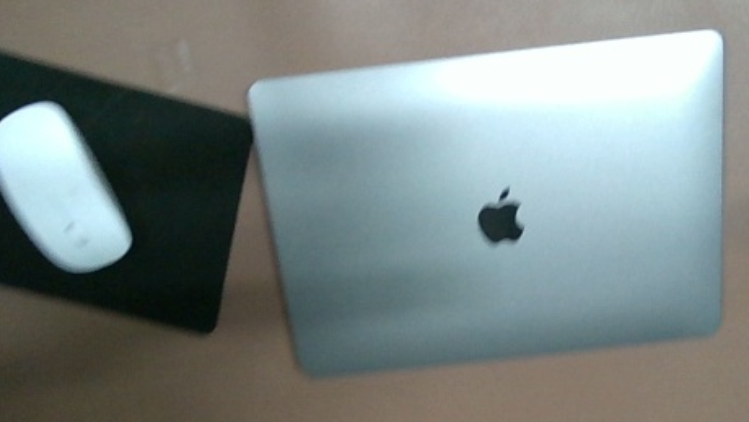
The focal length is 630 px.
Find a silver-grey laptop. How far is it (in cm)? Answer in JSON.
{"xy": [513, 204], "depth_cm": 42.3}
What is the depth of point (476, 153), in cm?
41.3
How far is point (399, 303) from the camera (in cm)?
44.0
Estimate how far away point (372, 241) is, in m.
0.43
